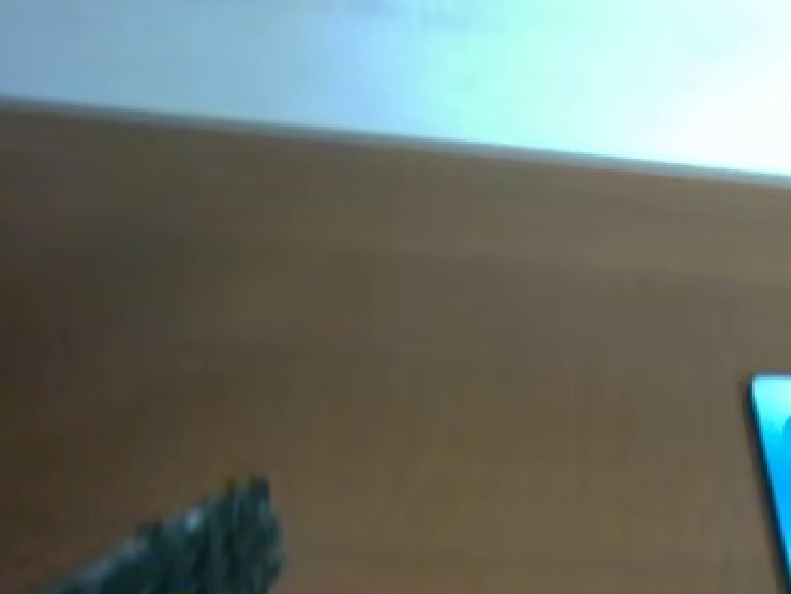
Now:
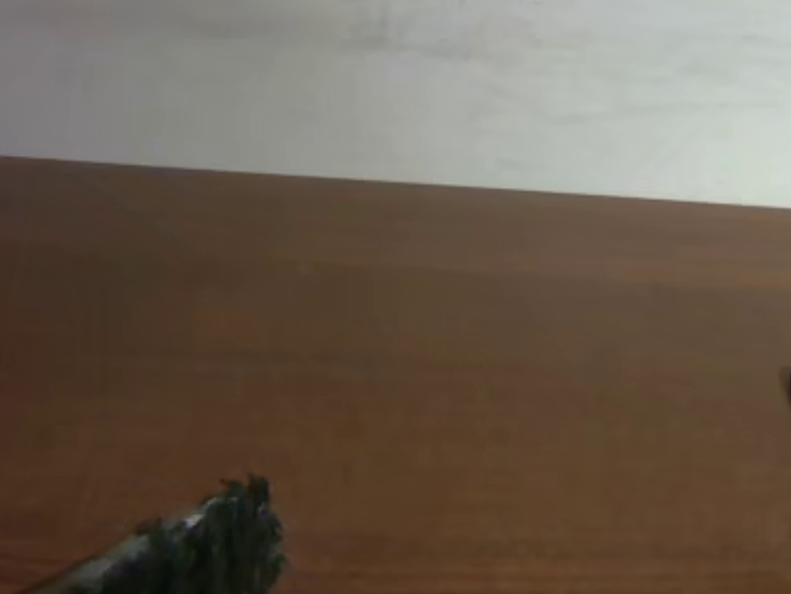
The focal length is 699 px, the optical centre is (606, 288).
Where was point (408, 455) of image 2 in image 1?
[413, 465]
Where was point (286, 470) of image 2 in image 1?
[312, 479]
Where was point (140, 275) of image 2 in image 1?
[164, 258]
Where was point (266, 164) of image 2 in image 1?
[269, 115]
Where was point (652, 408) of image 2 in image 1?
[621, 419]
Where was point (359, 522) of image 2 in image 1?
[374, 531]
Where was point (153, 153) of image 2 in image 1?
[157, 100]
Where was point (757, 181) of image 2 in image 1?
[747, 150]
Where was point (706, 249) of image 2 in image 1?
[689, 230]
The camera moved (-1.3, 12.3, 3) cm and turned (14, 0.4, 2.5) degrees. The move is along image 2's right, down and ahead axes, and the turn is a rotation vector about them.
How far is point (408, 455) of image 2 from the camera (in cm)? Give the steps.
Match in image 1: (413, 465)
Lens distortion: small
Corrected for the turn = (413, 465) rotated by (-14, -0.4, -2.5) degrees = (400, 673)
Parallax in y = 673 - 455 = 218 px
Pixels from centre = 673 - 288 = 385 px
Depth = (focal length * move down - pixels from centre * move ahead) / parallax = (699 * 12.3 - 385 * 3) / 218 = (8597.7 - 1155) / 218 = 7442.7 / 218 = 34.1 cm
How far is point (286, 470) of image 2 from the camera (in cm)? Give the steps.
Match in image 1: (312, 479)
Lens distortion: small
Corrected for the turn = (312, 479) rotated by (-14, -0.4, -2.5) degrees = (287, 696)
Parallax in y = 696 - 470 = 226 px
Pixels from centre = 696 - 288 = 408 px
Depth = (focal length * move down - pixels from centre * move ahead) / parallax = (699 * 12.3 - 408 * 3) / 226 = (8597.7 - 1224) / 226 = 7373.7 / 226 = 32.6 cm
